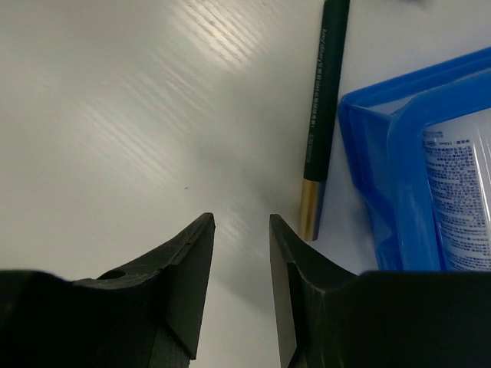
Query: Looking at the image, is the dark green pencil near (334, 15) situated on the gripper's left or right?
Result: Right.
Query: By how much, and which way, is the blue divided plastic bin near (396, 175) off to the side of the gripper in mm?
Result: Right by 53 millimetres.
Query: Is the gripper going to be short of the dark green pencil near (334, 15) even after moving 40 millimetres in the direction it points? (yes/no)
Result: Yes.
